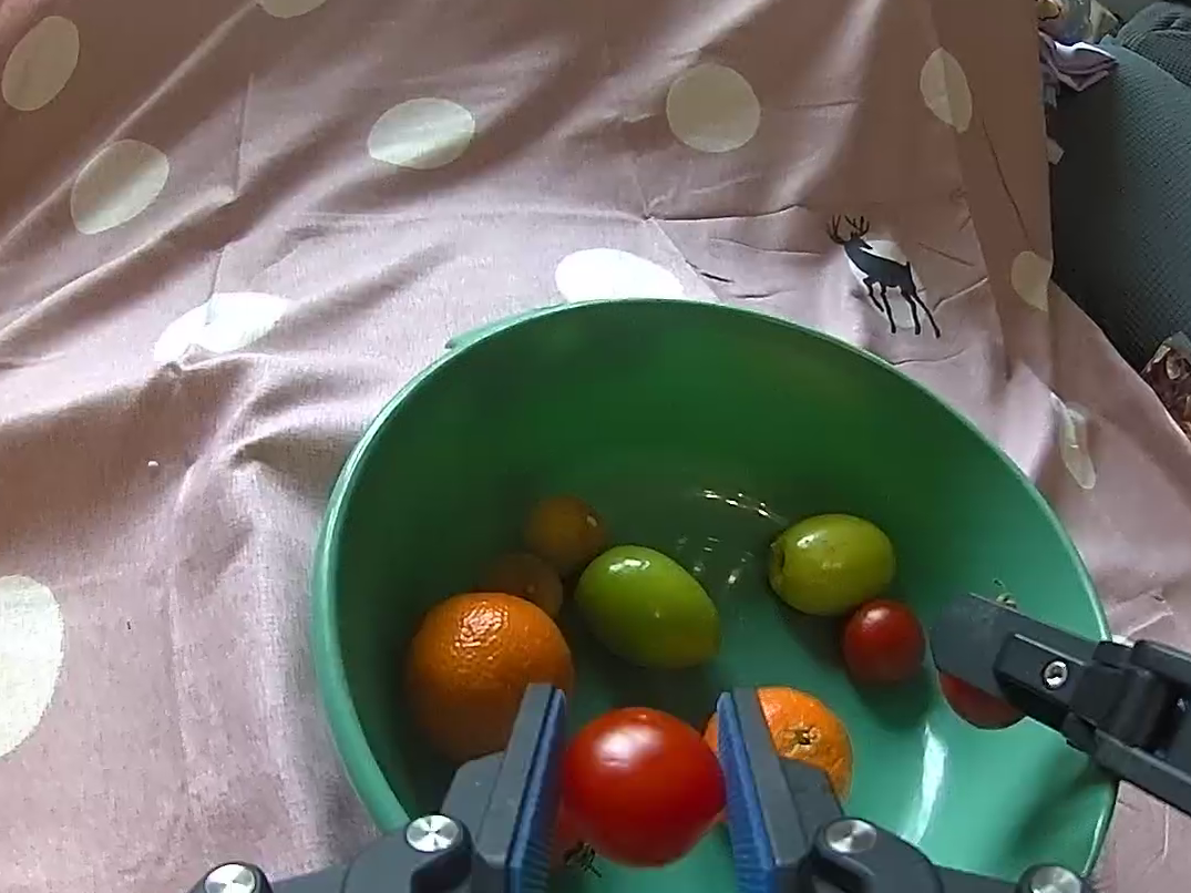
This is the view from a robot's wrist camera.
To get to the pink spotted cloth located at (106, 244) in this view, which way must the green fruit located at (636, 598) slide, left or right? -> left
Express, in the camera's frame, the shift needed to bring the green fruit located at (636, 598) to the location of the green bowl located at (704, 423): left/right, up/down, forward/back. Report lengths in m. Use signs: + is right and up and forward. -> [0.022, 0.056, 0.036]
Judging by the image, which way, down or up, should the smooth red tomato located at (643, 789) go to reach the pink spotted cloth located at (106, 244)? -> up
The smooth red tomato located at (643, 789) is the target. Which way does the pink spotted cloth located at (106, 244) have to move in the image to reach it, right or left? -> right
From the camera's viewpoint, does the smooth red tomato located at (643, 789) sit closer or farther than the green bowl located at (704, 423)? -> closer
